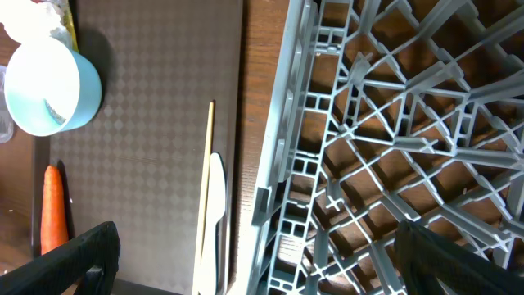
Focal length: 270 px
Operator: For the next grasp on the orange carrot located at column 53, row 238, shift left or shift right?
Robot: left
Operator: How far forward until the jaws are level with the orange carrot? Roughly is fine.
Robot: 0.20 m
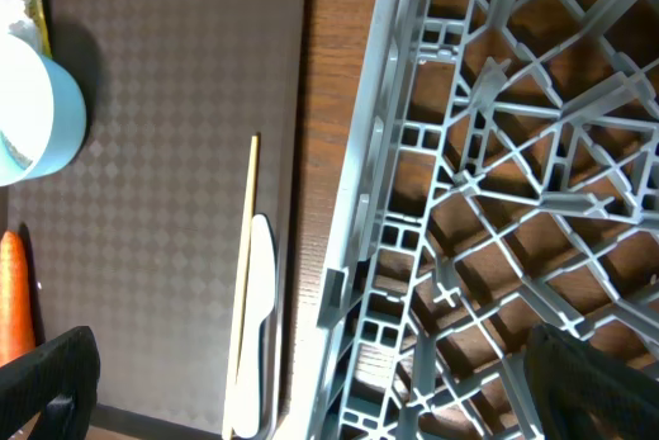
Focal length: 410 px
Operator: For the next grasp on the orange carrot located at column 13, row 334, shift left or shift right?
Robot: left
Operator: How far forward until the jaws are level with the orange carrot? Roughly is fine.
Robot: 0.21 m
